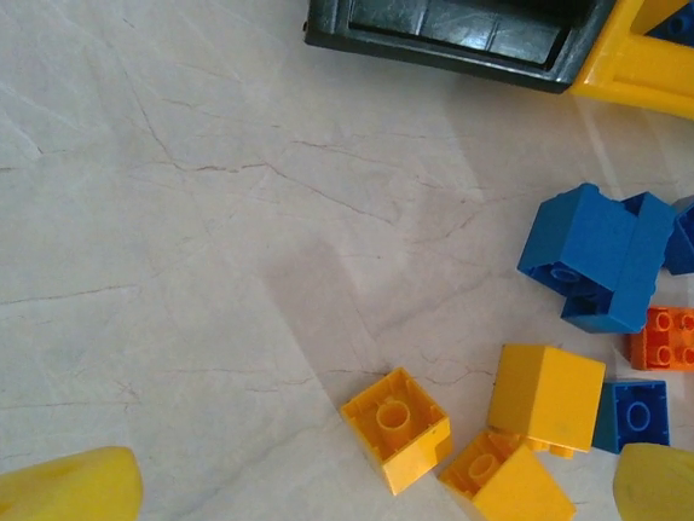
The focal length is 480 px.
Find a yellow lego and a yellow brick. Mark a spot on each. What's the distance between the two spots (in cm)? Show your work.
Yellow lego: at (399, 423), depth: about 19.2 cm
Yellow brick: at (547, 389), depth: about 19.3 cm
Gap across the image: about 6.2 cm
Depth gap = 19.3 - 19.2 = 0.1 cm
Distance = sqrt(gap across the image^2 + depth gap^2) = sqrt(6.2^2 + 0.1^2) = 6.2 cm
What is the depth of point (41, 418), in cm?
16.7
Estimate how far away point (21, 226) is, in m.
0.171
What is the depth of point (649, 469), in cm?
8.2
